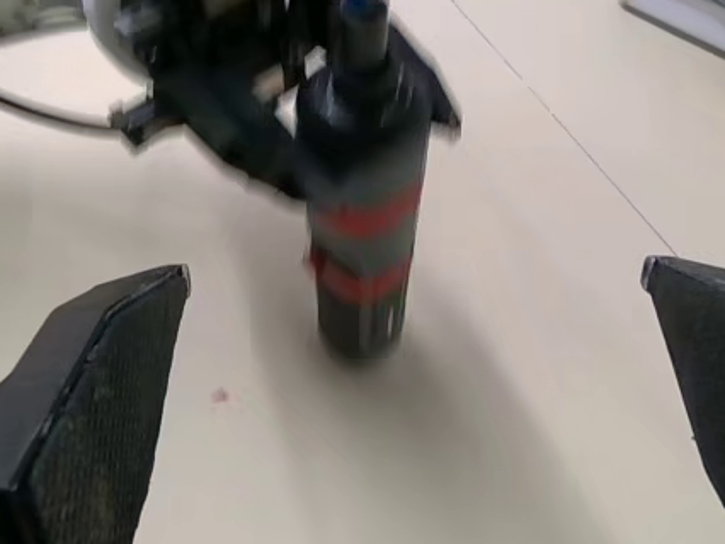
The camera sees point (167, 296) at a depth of 9 cm.
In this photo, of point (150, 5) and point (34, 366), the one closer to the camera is point (34, 366).
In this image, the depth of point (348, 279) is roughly 22 cm.
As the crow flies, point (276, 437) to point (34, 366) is 20 cm.
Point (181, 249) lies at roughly 32 cm from the camera.
